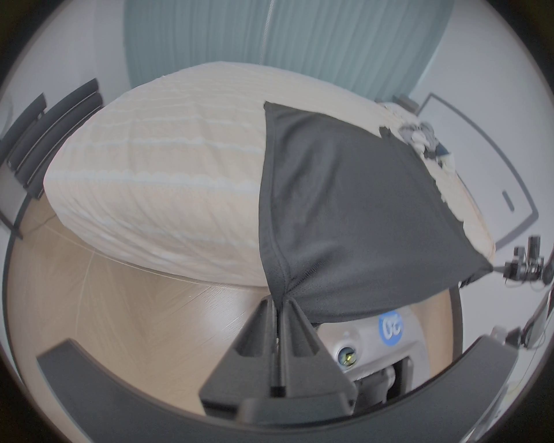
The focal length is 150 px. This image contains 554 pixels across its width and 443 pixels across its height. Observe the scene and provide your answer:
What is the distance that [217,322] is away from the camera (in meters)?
0.405

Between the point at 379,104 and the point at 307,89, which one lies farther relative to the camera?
the point at 379,104

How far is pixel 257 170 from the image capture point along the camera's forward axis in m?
0.190

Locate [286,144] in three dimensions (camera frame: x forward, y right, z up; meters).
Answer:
(0.229, 0.016, 0.127)

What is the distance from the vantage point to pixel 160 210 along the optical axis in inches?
5.97

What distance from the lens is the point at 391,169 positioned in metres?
0.278

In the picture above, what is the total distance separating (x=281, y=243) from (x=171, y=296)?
508 millimetres

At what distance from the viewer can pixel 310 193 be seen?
18.3 cm

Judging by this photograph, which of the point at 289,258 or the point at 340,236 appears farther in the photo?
the point at 340,236

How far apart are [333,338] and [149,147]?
1.522 ft

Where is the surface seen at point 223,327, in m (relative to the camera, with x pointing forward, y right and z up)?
(0.400, -0.171, -0.338)

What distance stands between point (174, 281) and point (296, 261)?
50.4 cm

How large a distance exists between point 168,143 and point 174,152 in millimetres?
32

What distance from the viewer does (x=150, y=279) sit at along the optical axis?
419 millimetres

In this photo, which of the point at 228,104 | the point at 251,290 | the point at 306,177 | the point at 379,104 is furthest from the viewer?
the point at 379,104

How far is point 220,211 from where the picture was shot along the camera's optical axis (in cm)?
15.8

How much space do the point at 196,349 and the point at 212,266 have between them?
0.359m

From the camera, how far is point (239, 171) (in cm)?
18.1

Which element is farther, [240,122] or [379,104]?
[379,104]

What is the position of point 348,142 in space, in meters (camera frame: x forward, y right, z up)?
(0.278, 0.152, 0.169)

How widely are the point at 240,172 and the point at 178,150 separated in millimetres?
101

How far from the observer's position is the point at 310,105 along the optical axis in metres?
0.390

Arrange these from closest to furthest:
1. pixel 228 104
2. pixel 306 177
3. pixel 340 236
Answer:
pixel 340 236 < pixel 306 177 < pixel 228 104
